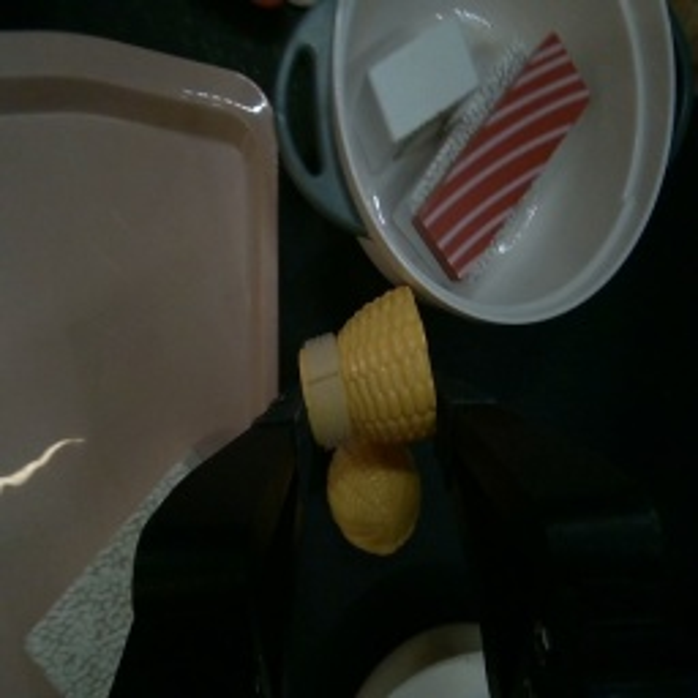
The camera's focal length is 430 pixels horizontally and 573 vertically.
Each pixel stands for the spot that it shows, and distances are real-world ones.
How far is it from the spot at (x=159, y=353) over to the spot at (x=658, y=129)? Write numbers in words. Answer: Eight inches
Estimate depth: the spot at (x=658, y=129). Write numbers in words. Answer: Six inches
Tell me the distance from the camera to the spot at (x=579, y=244). Write numbers in words. Answer: Seven inches
Check whether the spot at (x=159, y=353) lies at a greater depth than the spot at (x=533, y=383). Reply YES or NO. Answer: NO
